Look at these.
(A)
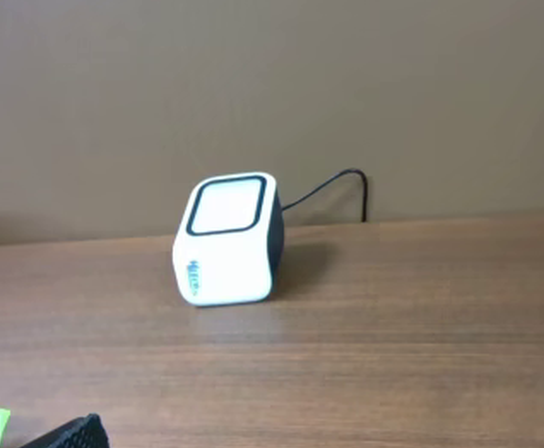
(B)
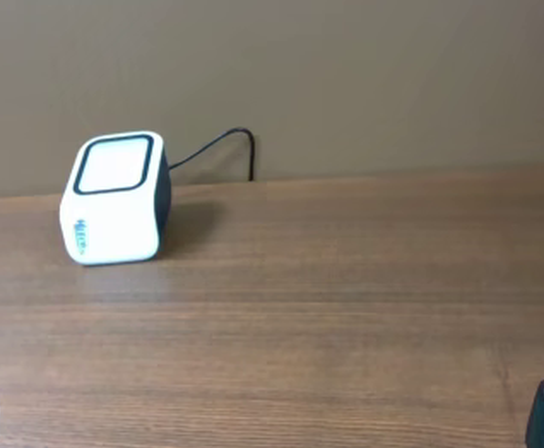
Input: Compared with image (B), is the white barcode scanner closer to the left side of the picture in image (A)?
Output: no
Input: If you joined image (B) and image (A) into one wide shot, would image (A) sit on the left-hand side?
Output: yes
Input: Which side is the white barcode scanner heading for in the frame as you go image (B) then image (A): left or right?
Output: right
